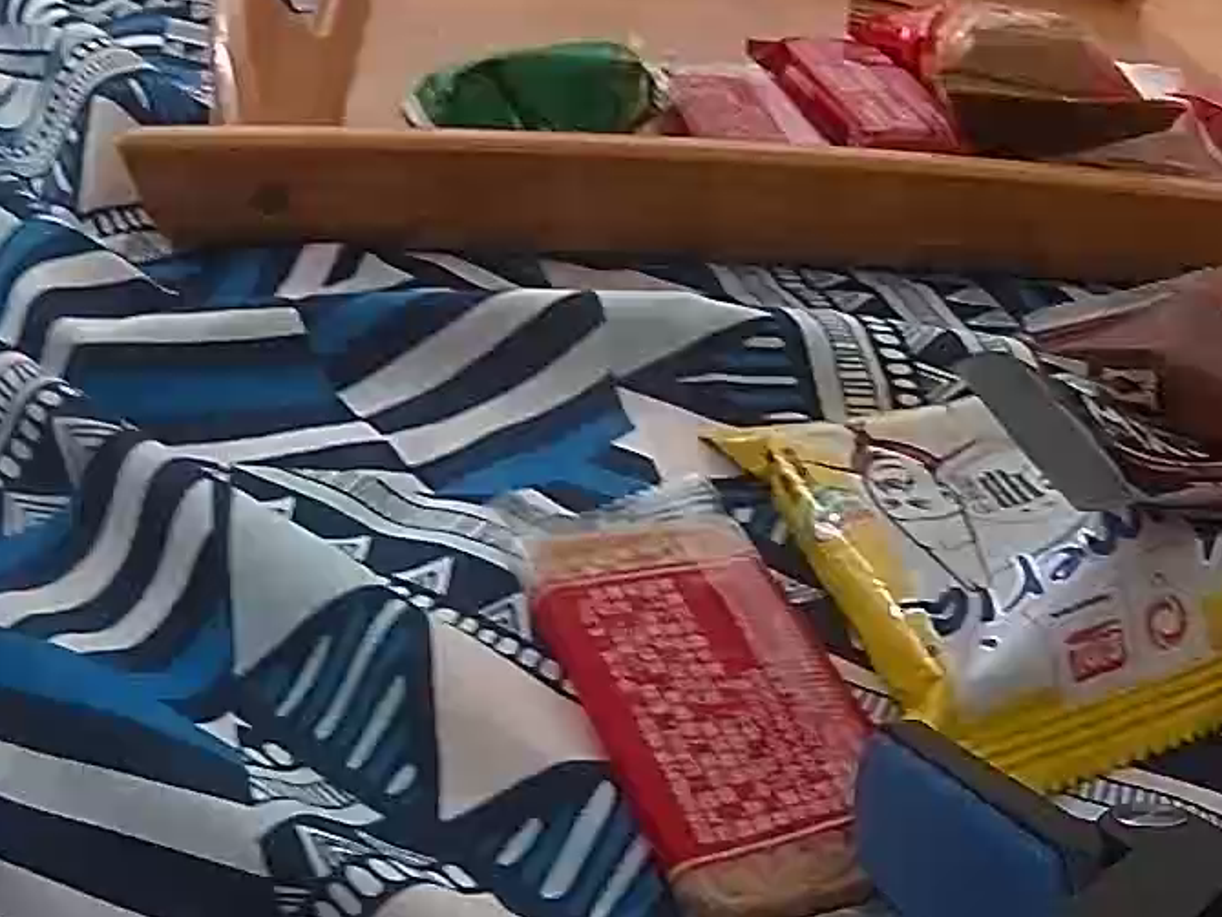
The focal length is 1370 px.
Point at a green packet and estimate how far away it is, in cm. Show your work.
Pixel: (543, 84)
Edges: (415, 86), (660, 86)
Size in pixels = 660 − 415 = 245 px
Physical size ≈ 5.6 cm
Depth = focal length × physical size ÷ size in pixels = 1370 × 5.6 ÷ 245 = 31.3 cm
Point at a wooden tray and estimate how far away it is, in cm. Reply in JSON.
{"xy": [804, 198], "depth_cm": 27.7}
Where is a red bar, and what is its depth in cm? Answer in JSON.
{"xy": [691, 720], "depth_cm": 16.3}
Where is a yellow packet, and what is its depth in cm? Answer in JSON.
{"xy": [1038, 607], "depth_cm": 16.5}
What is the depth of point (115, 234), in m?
0.29
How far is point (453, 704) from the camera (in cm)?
16.4
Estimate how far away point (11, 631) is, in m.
0.17
